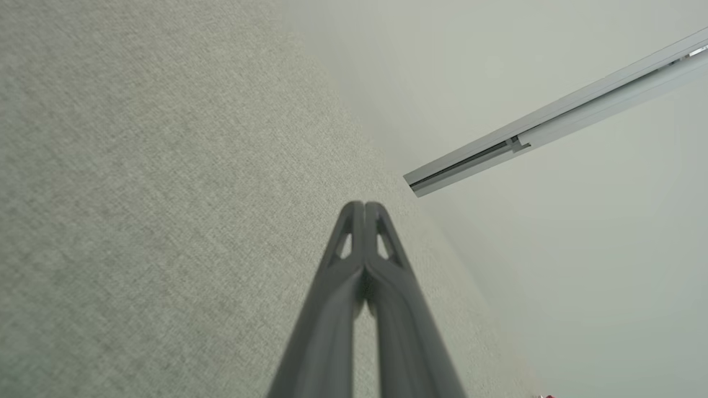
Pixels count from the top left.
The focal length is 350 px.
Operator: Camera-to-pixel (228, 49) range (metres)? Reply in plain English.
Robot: Its depth is about 0.261m.
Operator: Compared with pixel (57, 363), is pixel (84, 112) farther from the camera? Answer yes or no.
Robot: yes
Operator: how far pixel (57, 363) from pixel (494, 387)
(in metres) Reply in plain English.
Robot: It comes to 0.403m.
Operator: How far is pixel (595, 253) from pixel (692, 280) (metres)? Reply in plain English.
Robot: Just about 0.228m.
